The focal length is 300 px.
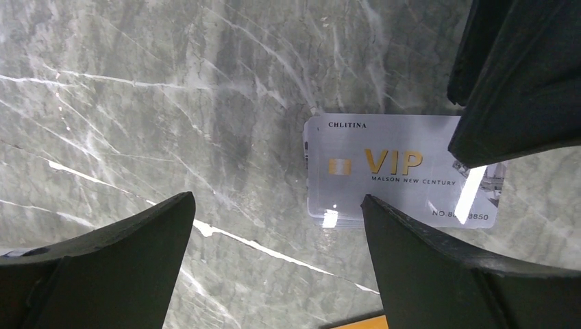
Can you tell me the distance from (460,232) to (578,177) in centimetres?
5.5

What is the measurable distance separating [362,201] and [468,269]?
9.2 cm

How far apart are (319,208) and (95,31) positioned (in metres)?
0.162

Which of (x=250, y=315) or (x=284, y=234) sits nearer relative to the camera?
(x=284, y=234)

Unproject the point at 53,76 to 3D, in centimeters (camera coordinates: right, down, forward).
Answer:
(-14.9, -5.7, 18.4)

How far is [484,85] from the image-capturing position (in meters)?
0.083

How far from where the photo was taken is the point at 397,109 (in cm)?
14.1

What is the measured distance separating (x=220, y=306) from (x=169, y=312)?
48mm

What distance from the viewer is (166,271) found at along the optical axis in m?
0.118

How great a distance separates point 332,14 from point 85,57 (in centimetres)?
14.7

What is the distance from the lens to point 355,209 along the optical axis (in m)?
0.157

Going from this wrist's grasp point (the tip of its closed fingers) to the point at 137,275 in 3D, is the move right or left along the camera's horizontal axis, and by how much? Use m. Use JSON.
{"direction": "left", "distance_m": 0.043}

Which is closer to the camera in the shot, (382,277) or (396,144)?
(382,277)

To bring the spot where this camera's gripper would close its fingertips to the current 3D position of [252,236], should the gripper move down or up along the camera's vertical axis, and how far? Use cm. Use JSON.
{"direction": "down", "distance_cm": 2.6}

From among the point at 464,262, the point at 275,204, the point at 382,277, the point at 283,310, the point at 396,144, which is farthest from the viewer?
the point at 283,310

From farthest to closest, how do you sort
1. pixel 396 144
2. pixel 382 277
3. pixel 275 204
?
1. pixel 275 204
2. pixel 396 144
3. pixel 382 277

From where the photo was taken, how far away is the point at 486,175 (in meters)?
0.139

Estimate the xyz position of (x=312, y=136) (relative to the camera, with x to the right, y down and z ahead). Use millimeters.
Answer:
(11, -15, 151)

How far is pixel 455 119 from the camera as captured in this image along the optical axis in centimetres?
13.2

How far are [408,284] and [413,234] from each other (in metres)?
0.016

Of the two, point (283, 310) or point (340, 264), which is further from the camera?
point (283, 310)

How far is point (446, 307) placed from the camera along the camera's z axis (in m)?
0.071

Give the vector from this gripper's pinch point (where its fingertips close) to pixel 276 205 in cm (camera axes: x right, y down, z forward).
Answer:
(-0.2, 0.6, 2.4)

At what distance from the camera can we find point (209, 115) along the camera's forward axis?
0.166m

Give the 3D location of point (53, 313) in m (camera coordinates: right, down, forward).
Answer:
(-0.051, 0.031, 0.063)

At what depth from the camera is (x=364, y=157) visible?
5.78 inches

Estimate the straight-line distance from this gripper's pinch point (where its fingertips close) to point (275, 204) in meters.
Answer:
0.025
